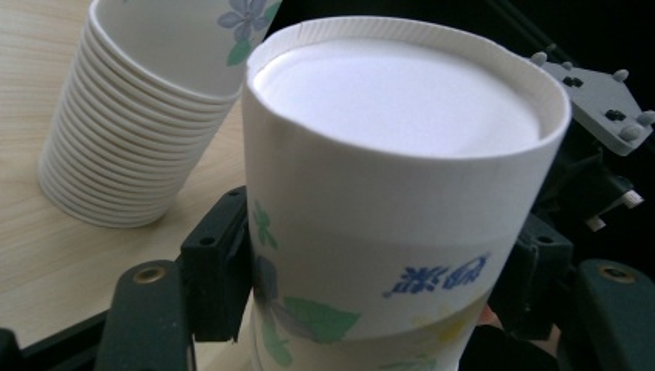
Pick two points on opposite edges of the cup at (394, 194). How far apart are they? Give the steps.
Physical span ≈ 5.1 cm
Opposite edges: (247, 194), (536, 194)
Span in pixels = 536 - 247 = 289 px
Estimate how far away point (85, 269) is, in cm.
16.7
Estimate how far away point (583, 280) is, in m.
0.063
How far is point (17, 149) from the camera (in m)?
0.185
